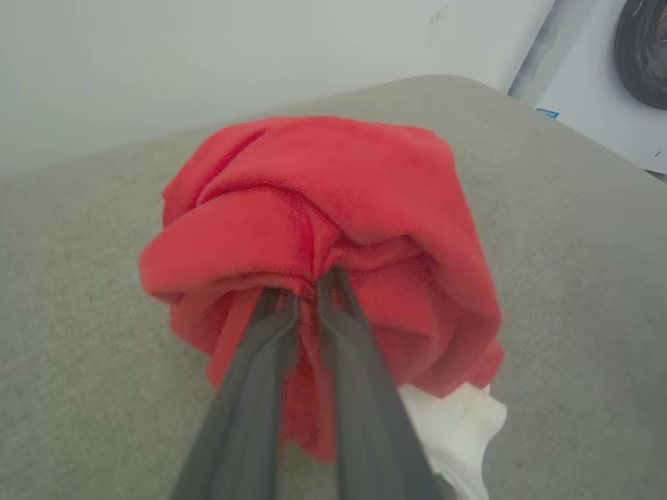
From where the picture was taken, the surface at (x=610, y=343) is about 9.5 inches away.
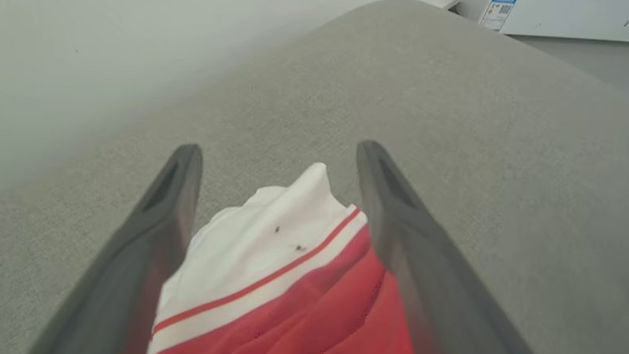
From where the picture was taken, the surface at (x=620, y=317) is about 11.4 inches away.
